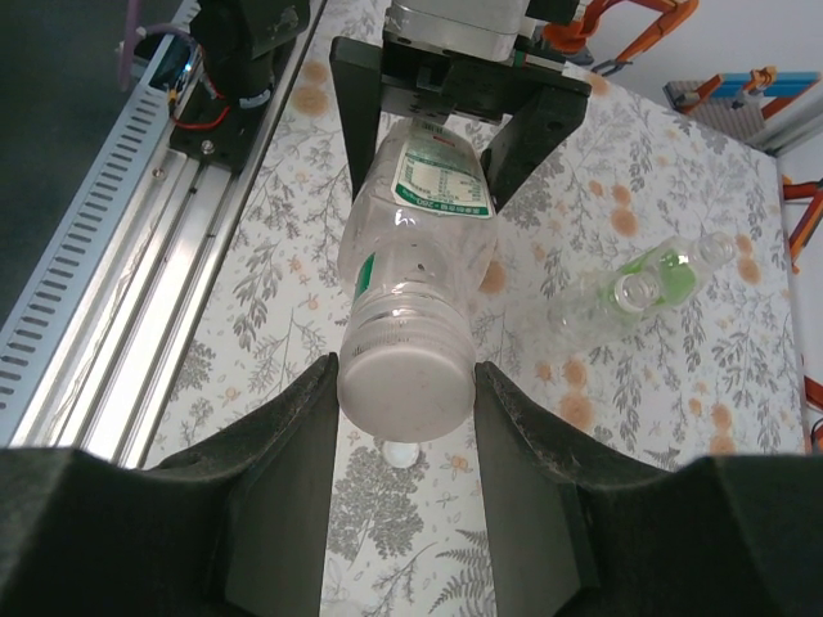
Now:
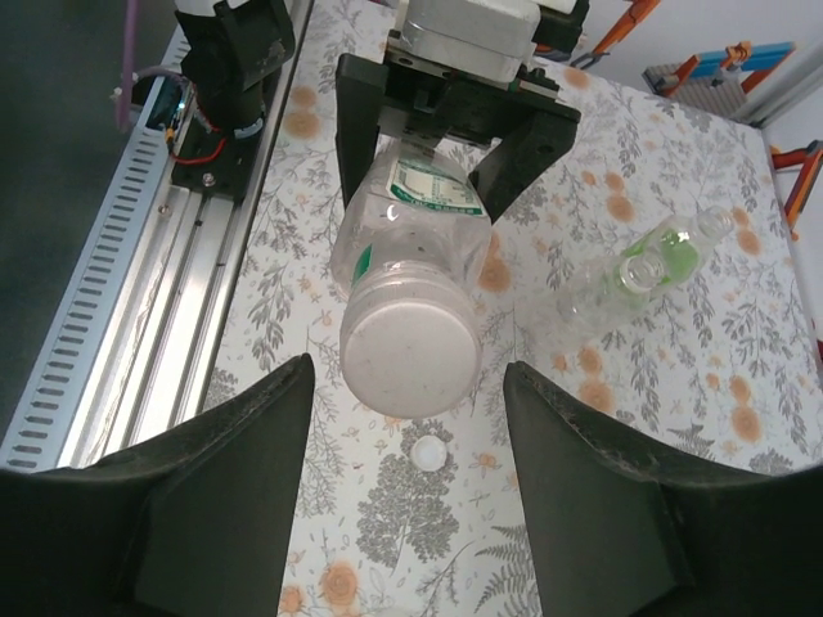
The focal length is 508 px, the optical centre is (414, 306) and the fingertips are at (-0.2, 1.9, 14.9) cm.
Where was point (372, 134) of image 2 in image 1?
[373, 119]
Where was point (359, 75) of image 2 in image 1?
[354, 58]
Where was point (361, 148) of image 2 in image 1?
[359, 135]
